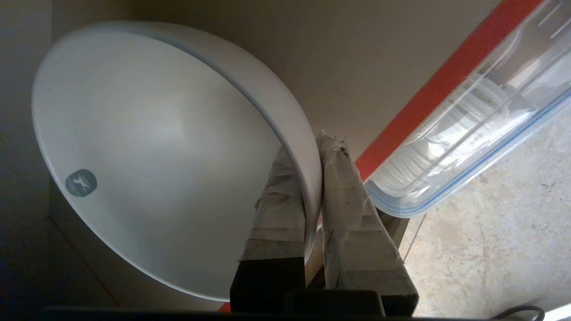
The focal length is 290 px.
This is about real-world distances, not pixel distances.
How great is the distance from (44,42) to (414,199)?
0.391m

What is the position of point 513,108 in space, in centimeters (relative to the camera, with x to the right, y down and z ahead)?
(20.4, -5.0, 25.5)

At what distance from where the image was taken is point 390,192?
13.54 inches

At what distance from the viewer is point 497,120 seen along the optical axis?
0.868ft

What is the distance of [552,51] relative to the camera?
23.3cm

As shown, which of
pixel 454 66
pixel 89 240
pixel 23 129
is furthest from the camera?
pixel 89 240

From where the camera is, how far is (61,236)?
0.399 metres

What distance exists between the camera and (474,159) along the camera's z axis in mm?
277

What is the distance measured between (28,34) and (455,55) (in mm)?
309

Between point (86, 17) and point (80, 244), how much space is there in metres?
0.297

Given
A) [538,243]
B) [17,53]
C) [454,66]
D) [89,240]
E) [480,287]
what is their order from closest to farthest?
[454,66] → [17,53] → [89,240] → [538,243] → [480,287]

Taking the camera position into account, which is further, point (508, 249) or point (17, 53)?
point (508, 249)

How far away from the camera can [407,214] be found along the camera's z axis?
329mm

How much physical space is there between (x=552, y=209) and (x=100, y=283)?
74.0 centimetres

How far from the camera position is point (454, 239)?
2.023 ft

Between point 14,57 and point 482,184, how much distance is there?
0.707 meters

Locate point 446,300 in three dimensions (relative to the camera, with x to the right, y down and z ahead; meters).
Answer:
(0.376, 0.325, 0.667)

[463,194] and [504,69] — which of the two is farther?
[463,194]

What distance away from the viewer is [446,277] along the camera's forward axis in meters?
0.650

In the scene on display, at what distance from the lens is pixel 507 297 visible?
1.942 ft

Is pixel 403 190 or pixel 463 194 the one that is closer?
pixel 403 190

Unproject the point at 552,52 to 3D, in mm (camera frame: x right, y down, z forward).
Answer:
(220, -92, 233)

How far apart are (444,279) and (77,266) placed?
2.363 ft
